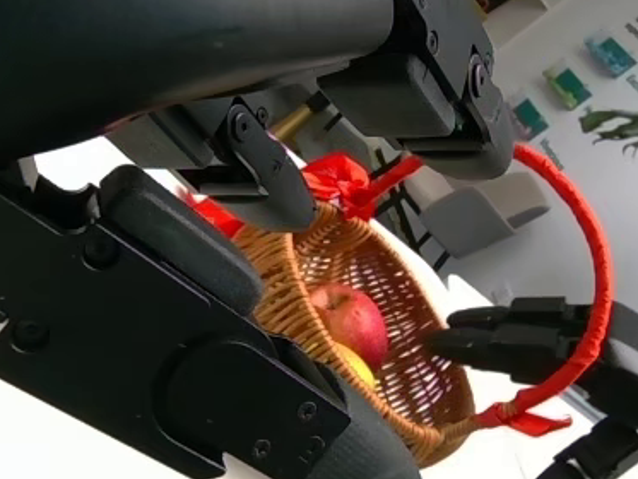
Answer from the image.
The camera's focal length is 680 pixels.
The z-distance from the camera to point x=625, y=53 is three hundred forty centimetres.
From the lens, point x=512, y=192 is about three hundred twenty-five centimetres away.
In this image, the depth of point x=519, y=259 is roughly three hundred thirty centimetres.
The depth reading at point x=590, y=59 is three hundred fifty-three centimetres.
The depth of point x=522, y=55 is three hundred eighty-nine centimetres.
